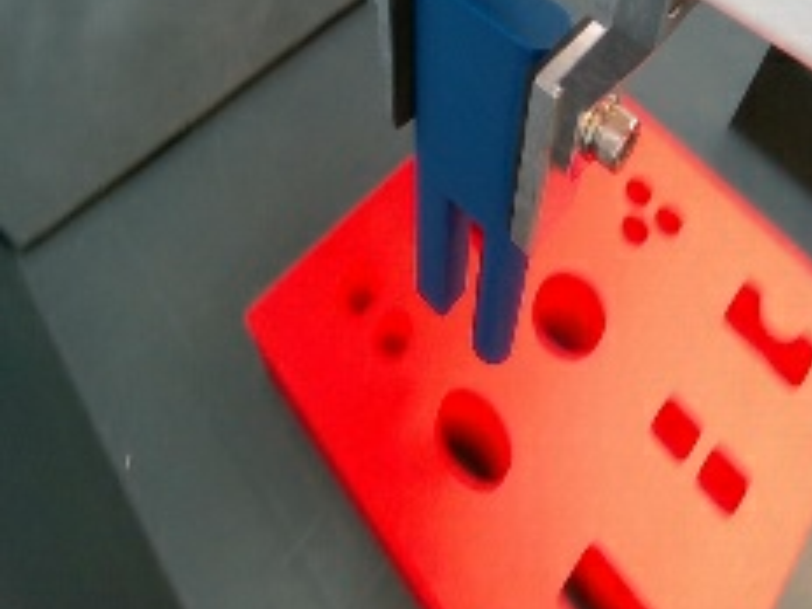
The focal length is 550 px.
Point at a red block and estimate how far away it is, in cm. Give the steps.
Position in the image: (617, 509)
Endpoints: (407, 578), (778, 238)
Span in the image = sqrt((778 - 407)^2 + (578 - 238)^2) = 503 px
Actual span: about 23.5 cm
Depth = focal length * actual span / span in the image = 550 * 23.5 / 503 = 25.7 cm
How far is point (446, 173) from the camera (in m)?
0.156
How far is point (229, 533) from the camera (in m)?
0.272
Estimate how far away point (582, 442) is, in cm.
24.7
